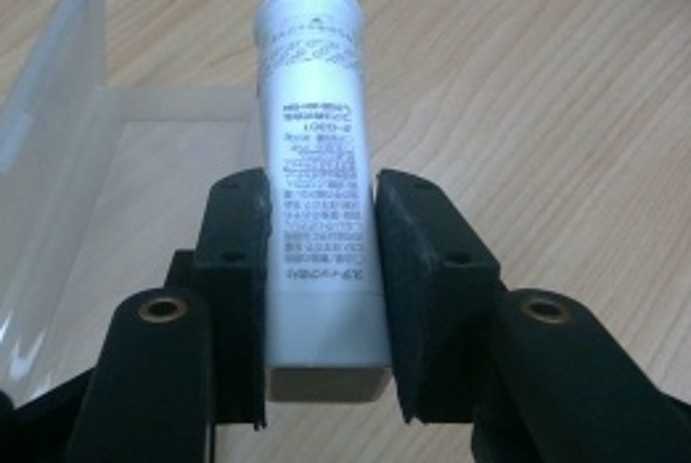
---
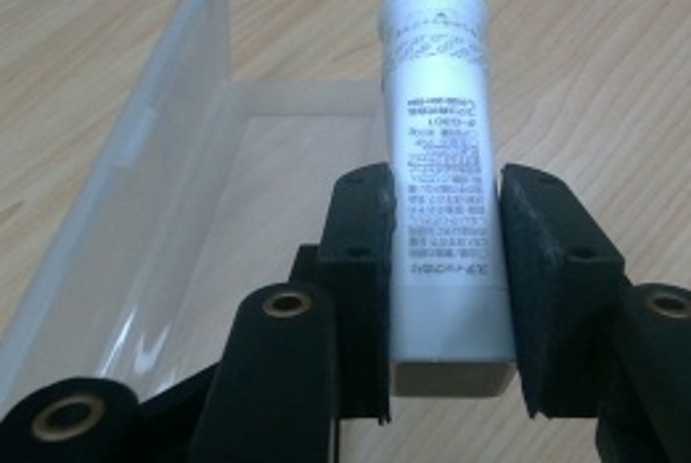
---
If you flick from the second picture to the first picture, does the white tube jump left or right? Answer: left
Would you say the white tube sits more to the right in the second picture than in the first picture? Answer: yes
